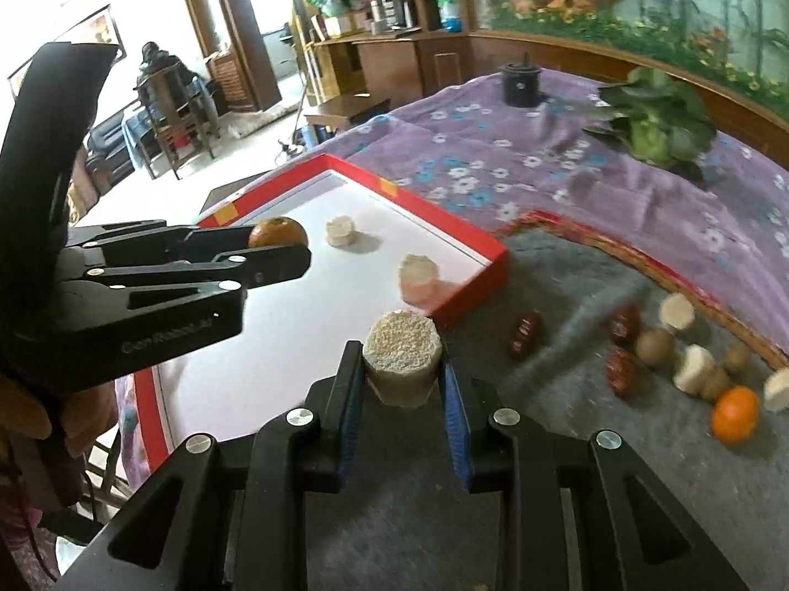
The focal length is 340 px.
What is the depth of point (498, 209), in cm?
28.7
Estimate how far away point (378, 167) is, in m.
0.381
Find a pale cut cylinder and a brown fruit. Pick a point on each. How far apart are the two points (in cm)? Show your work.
Pale cut cylinder: at (403, 346), depth ≈ 11.0 cm
Brown fruit: at (280, 230), depth ≈ 17.3 cm
Offset across the image ≈ 7.8 cm
Depth offset = 17.3 − 11.0 = 6.3 cm
Distance = √(offset across the image² + depth offset²) = √(7.8² + 6.3²) = 10.0 cm
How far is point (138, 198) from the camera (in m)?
2.447
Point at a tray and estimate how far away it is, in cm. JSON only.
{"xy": [231, 386], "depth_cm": 19.9}
